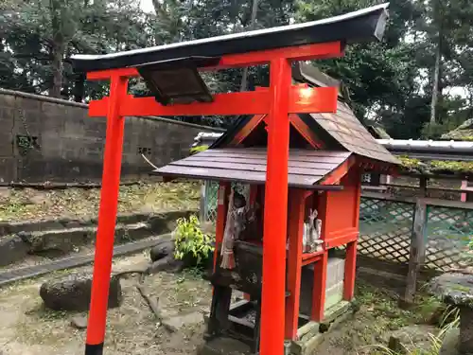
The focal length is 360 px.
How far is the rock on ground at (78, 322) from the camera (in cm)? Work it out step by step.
Edge pixels: (70, 322), (87, 322)
True size ≈ 24.9 cm
Size in the image = 87 − 70 = 17 px
Distance from the camera = focal length × true size / size in the image = 360 × 24.9 / 17 = 527.3 cm
